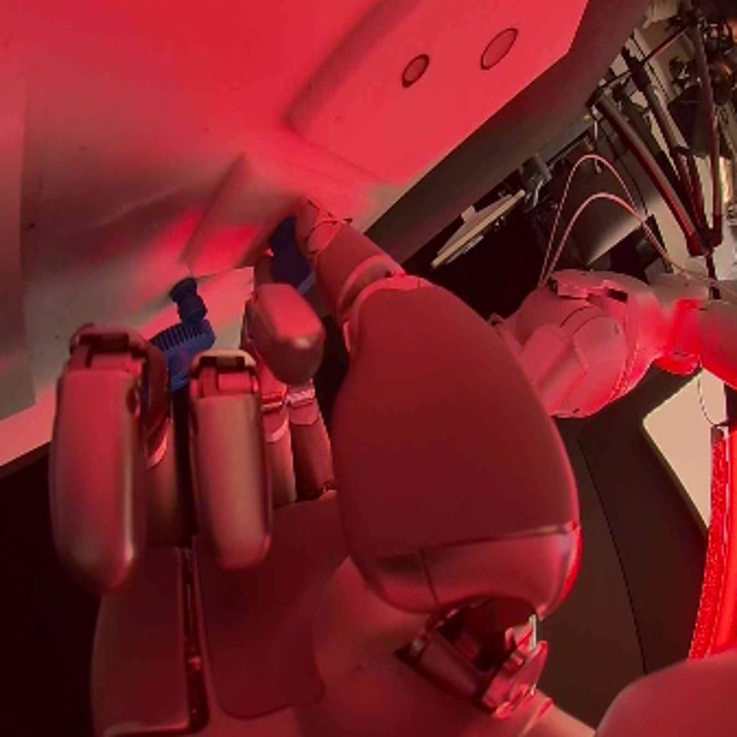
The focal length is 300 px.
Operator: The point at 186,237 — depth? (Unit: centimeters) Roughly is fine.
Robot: I'd say 10 cm.
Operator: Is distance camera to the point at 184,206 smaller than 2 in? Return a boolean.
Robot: False
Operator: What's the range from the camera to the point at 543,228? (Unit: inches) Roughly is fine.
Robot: Maybe 79 in.
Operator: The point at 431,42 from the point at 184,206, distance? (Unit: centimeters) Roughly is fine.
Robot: About 10 cm, straight-line.
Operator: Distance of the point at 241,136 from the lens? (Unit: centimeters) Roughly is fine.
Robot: 7 cm, roughly.
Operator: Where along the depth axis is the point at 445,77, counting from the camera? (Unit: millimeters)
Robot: I'd say 100 mm.
